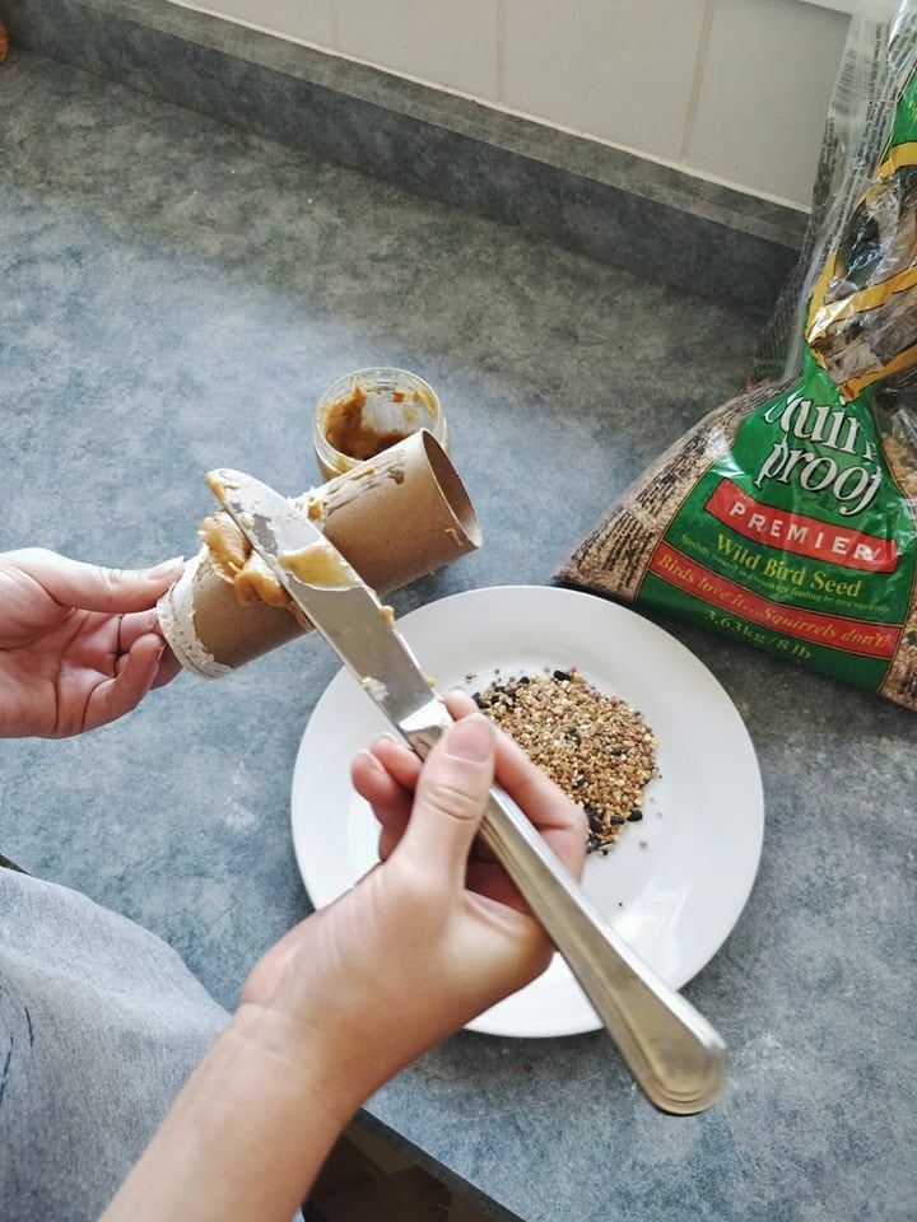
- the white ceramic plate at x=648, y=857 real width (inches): 7.1
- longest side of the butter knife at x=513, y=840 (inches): 9.9
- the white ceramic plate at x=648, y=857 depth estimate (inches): 24.9
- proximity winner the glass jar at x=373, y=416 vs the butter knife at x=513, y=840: butter knife
